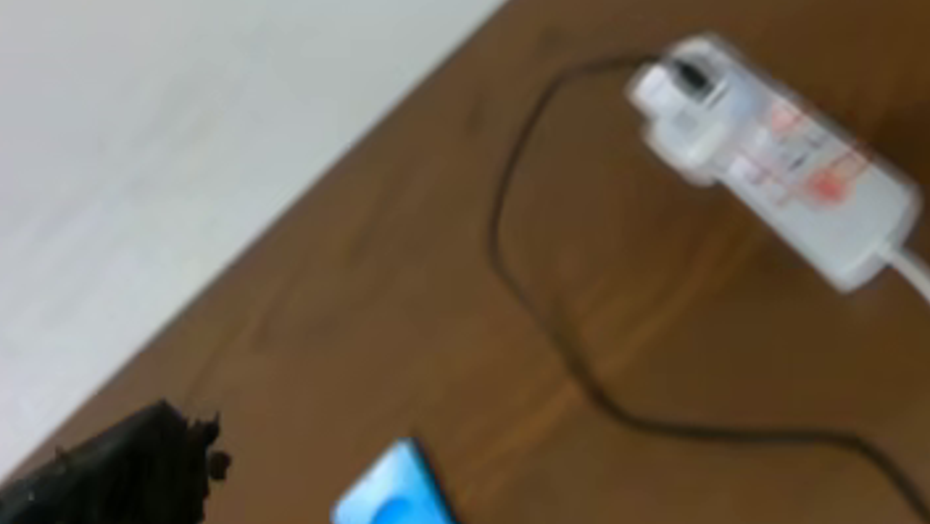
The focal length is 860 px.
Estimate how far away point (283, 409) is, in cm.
63.2
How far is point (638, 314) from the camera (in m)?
0.527
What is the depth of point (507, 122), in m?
0.671
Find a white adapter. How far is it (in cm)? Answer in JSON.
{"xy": [736, 130], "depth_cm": 51.4}
